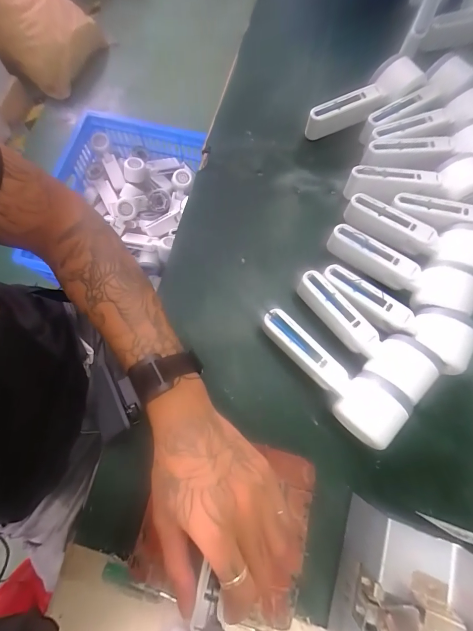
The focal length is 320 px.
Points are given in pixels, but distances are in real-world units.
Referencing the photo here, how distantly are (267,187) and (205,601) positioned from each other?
0.423 metres

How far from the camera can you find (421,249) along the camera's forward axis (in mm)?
391

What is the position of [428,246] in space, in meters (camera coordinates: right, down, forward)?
(0.216, -0.081, 0.380)

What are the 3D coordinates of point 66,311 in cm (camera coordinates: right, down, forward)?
(-26.4, -0.8, 48.3)

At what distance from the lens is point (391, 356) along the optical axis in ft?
1.129

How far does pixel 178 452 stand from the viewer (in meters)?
0.267

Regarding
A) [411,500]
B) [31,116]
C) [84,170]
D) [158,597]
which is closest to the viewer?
[158,597]

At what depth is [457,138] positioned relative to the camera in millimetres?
402

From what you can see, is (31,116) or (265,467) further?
(31,116)

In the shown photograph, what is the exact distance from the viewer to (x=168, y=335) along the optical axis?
30.9 cm

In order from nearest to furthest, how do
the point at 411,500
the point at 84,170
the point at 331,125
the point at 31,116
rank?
the point at 411,500 < the point at 331,125 < the point at 84,170 < the point at 31,116

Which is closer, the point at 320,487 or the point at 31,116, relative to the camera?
the point at 320,487

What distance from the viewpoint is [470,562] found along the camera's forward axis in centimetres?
26.7

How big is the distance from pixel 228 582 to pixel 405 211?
39.4 cm

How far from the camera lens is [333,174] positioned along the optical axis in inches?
17.15

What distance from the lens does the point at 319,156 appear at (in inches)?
17.29

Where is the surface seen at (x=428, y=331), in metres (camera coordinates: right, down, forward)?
(0.193, 0.015, 0.347)

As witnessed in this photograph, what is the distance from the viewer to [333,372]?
34.1 centimetres

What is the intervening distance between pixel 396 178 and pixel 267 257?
0.174 meters

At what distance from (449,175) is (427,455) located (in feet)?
1.036

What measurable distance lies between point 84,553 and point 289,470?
21.4 centimetres

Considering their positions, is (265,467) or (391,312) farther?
(391,312)

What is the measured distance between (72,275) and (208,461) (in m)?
0.210
